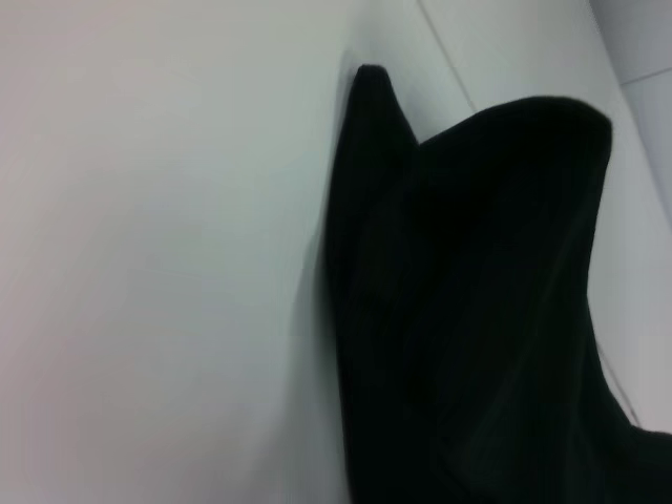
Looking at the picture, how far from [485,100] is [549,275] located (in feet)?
0.68

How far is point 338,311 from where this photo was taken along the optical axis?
0.690 feet

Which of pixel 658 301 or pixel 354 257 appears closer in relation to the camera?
pixel 354 257

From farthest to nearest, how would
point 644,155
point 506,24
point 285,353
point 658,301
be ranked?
point 644,155 > point 658,301 > point 506,24 > point 285,353

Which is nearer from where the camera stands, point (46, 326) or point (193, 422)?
point (46, 326)

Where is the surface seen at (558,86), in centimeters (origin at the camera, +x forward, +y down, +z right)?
(59.3, -15.6, 21.1)

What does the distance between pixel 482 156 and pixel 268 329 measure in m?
0.12

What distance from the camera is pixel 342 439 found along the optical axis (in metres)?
0.20

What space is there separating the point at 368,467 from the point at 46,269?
0.391 feet

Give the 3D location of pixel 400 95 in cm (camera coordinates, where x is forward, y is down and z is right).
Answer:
(29.8, -7.5, 3.3)

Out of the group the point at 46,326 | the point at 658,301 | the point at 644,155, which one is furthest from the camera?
the point at 644,155

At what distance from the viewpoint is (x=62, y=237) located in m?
0.14

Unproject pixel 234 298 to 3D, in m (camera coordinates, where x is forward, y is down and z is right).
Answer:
(0.175, 0.012, -0.026)

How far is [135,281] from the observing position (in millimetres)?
148

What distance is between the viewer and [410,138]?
10.93 inches

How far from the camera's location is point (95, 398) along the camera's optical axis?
0.13 m

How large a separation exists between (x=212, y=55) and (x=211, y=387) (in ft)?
0.32

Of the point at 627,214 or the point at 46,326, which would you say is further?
the point at 627,214

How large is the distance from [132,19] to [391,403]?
0.14 m

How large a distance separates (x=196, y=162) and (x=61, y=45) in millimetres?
43

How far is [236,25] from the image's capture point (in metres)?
0.20

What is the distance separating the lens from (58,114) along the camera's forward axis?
0.459 feet

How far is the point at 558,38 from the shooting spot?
0.64 meters
